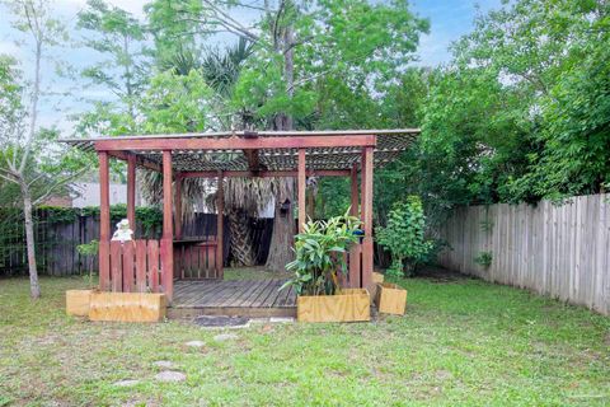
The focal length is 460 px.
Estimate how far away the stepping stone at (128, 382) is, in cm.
320.1
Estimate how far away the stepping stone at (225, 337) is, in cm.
448.8
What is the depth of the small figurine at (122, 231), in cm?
602.1
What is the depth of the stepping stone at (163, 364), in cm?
366.0
